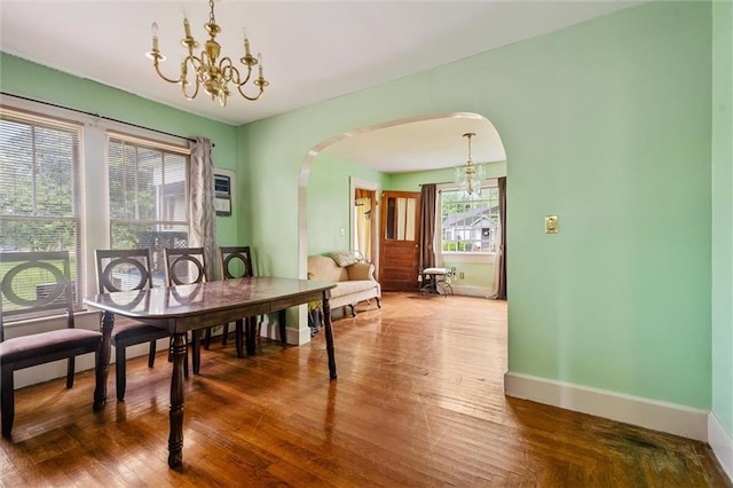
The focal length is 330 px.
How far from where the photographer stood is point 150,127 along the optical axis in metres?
3.28

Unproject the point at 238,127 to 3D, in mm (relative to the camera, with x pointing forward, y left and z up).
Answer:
(4109, 1592, 1450)

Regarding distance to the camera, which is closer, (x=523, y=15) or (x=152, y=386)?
(x=523, y=15)

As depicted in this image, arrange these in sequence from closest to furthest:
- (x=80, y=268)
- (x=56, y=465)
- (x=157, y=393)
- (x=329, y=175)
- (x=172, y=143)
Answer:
(x=56, y=465), (x=157, y=393), (x=80, y=268), (x=172, y=143), (x=329, y=175)

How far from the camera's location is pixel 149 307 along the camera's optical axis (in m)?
1.83

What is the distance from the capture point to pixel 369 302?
5785mm

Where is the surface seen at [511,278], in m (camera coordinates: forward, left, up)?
(2.40, -1.06, -0.25)

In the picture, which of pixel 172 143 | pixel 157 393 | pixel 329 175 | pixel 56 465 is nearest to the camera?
pixel 56 465

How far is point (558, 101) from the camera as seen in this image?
2191 millimetres

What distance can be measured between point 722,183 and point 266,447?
2.73 metres

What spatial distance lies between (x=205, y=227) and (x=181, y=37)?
73.5 inches

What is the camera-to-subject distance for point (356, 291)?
16.2 feet

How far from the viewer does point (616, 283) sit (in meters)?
2.05

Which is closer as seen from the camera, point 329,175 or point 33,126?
point 33,126

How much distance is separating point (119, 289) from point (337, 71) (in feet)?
8.96

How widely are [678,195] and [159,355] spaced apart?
426 centimetres

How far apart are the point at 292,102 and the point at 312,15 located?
1411mm

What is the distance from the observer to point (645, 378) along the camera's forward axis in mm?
1966

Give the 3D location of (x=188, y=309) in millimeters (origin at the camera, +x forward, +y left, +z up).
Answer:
(1740, 940, -348)

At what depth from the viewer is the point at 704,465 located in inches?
63.0

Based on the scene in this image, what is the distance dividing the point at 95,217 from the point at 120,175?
0.47m

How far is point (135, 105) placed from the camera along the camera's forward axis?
10.4ft

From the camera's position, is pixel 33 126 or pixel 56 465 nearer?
pixel 56 465
